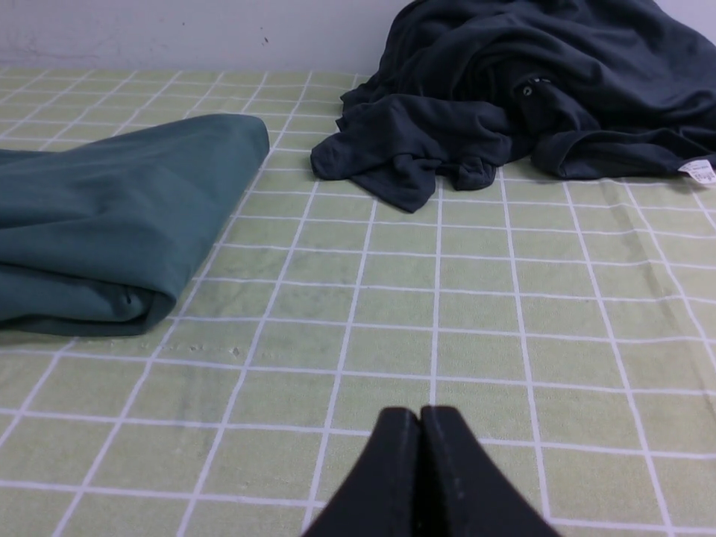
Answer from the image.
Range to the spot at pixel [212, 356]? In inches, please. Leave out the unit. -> 14
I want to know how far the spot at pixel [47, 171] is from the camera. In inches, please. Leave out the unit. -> 17
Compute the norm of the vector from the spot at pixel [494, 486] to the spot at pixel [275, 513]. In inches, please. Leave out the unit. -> 8
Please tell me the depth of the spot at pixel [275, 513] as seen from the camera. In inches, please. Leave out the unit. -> 11
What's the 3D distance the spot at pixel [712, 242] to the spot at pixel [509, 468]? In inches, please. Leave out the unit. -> 10
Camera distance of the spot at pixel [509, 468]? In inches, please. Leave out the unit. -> 11
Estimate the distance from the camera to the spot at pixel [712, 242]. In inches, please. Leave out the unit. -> 17
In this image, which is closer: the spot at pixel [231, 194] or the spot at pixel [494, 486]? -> spot at pixel [494, 486]
